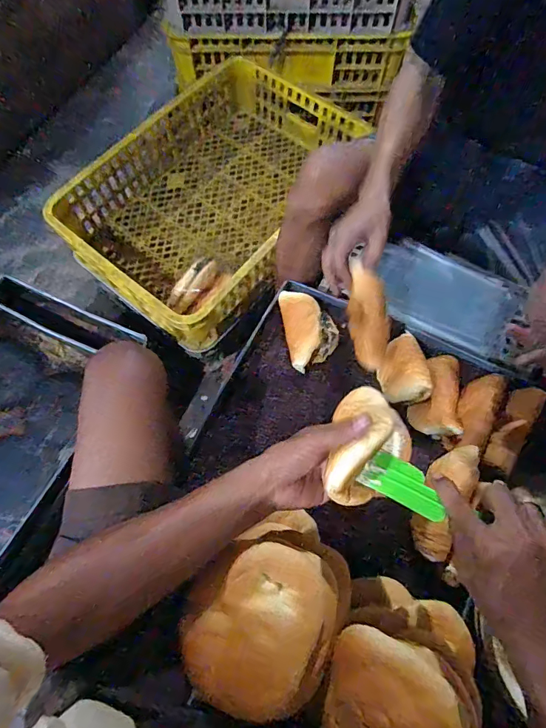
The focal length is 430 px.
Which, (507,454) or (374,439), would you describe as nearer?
(374,439)

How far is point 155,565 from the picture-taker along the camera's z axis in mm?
404

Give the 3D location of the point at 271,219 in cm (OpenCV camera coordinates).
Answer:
(-0.4, -34.4, 102.3)

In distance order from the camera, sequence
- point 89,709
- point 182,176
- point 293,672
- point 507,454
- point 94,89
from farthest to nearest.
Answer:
point 94,89
point 182,176
point 507,454
point 293,672
point 89,709

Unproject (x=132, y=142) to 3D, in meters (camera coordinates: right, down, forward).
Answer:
(-0.313, -0.495, 0.962)

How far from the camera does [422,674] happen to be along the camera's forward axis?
1.338 feet

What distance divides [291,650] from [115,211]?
92.3 centimetres

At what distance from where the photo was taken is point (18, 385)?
844mm

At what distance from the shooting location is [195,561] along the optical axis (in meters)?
0.421

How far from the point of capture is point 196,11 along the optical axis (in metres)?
0.995

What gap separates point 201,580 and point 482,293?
0.671 m

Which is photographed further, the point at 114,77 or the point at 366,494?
the point at 114,77

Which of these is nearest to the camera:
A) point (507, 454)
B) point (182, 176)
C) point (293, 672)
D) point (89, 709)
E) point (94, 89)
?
point (89, 709)

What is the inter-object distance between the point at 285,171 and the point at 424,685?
1016 millimetres

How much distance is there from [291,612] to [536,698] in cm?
20.1

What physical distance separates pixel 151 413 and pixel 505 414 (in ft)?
1.652

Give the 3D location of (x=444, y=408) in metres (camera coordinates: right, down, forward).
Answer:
(0.250, 0.064, 0.628)

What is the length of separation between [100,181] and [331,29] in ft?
2.163

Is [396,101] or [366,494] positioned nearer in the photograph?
[366,494]

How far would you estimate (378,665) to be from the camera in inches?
16.85

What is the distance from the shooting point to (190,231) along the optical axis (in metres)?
1.001

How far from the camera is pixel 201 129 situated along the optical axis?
1052 millimetres

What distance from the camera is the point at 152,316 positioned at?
2.814 ft
